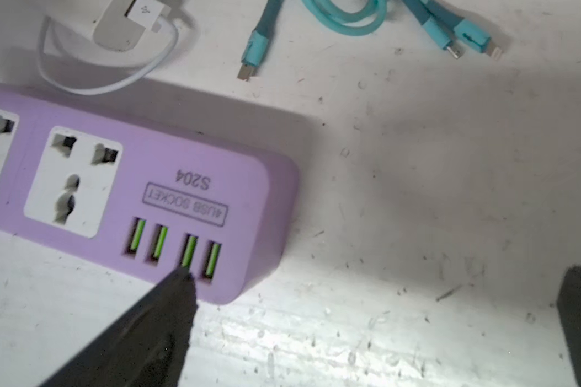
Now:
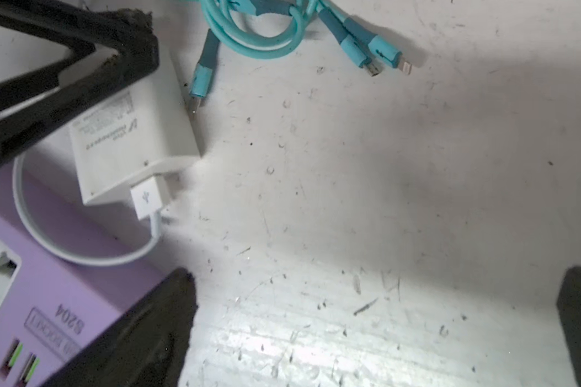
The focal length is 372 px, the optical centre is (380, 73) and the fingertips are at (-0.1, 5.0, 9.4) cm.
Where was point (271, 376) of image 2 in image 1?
[348, 363]
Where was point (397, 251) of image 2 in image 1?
[481, 237]
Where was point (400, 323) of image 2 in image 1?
[486, 310]
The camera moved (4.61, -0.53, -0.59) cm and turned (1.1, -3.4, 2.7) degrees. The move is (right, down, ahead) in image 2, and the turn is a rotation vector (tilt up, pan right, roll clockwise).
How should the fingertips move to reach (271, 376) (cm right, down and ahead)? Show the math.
Match in image 1: (348, 363)
Lens distortion: small
With the camera's turn undone = (348, 363) rotated by (-1.1, 3.4, -2.7) degrees = (384, 375)
Disparity in x = 384 - 271 = 113 px
Pixels from centre = 384 - 380 = 4 px
Depth = (focal length * move right - pixels from centre * move ahead) / disparity = (372 * 4.61 - 4 * (-0.59)) / 113 = (1714.92 - (-2.36)) / 113 = 1717.28 / 113 = 15.2 cm
Right of the camera: about -4.4 cm
Down from the camera: about 11.7 cm
From the fingertips = (right, down, depth) - fingertips = (-4.4, 11.7, 15.2) - (-0.1, 5.0, 9.4) = (-4.3, 6.7, 5.8) cm
Between the fingers? no
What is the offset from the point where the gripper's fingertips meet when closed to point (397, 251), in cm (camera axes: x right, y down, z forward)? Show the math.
Match in image 1: (481, 237)
Lens distortion: small
With the camera's turn undone = (481, 237) rotated by (-1.1, 3.4, -2.7) degrees = (514, 243)
Disparity in x = 514 - 397 = 117 px
Pixels from centre = 514 - 380 = 134 px
Depth = (focal length * move right - pixels from centre * move ahead) / disparity = (372 * 4.61 - 134 * (-0.59)) / 117 = (1714.92 - (-79.06)) / 117 = 1793.98 / 117 = 15.3 cm
Right of the camera: about 0.7 cm
Down from the camera: about 6.8 cm
From the fingertips = (right, down, depth) - fingertips = (0.7, 6.8, 15.3) - (-0.1, 5.0, 9.4) = (0.8, 1.8, 5.9) cm
Between the fingers? no
